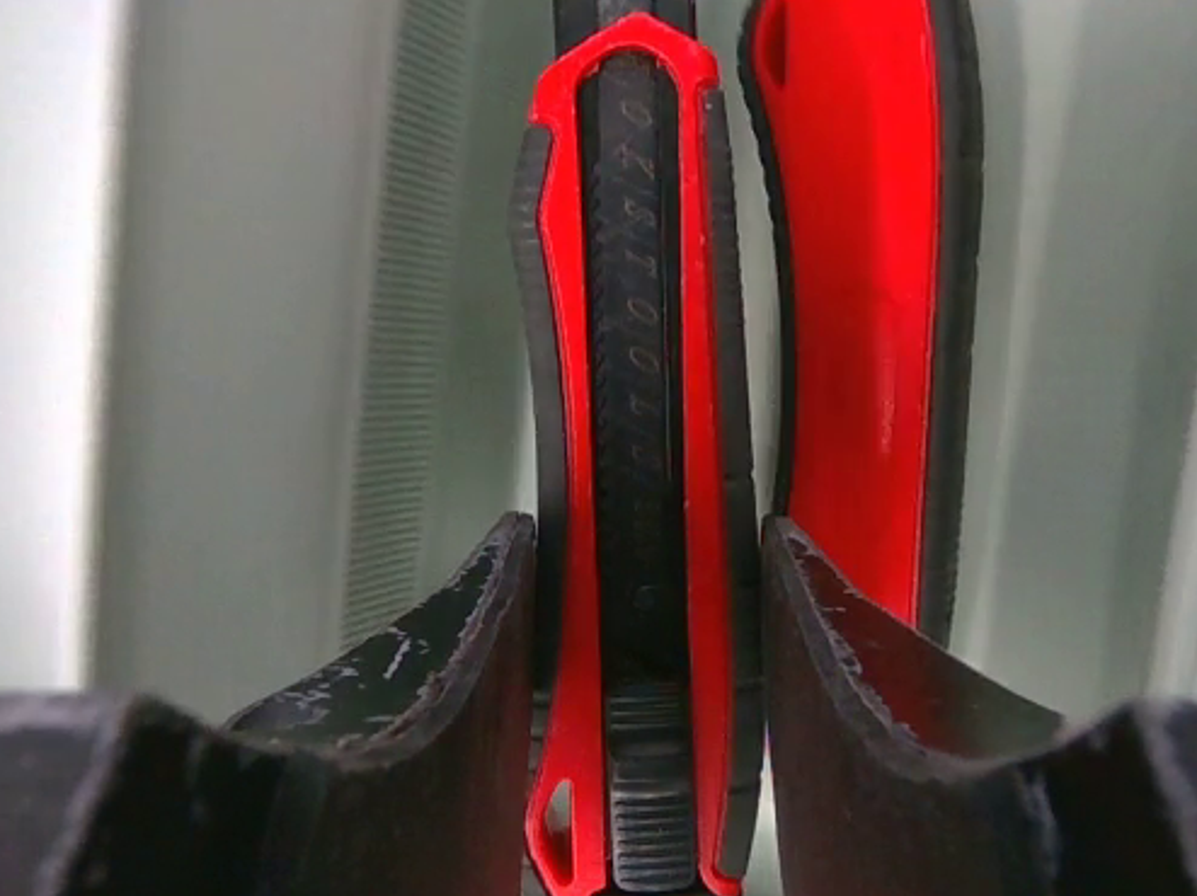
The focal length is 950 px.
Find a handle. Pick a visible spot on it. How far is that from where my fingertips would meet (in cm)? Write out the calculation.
Where the fingertips would meet: at (657, 548), depth ≈ 14.9 cm
Handle: at (856, 37), depth ≈ 15.7 cm
Ahead = object depth − fingertip depth = 15.7 − 14.9 = 0.8 cm
Right of the fingertips ≈ 3.3 cm
Down from the fingertips ≈ -8.4 cm
Total distance = √(ahead² + right² + down²) = √(0.8² + 3.3² + (-8.4)²) = 9.1 cm
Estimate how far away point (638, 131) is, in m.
0.14
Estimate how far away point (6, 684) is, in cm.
19.9
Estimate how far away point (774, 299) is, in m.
0.18
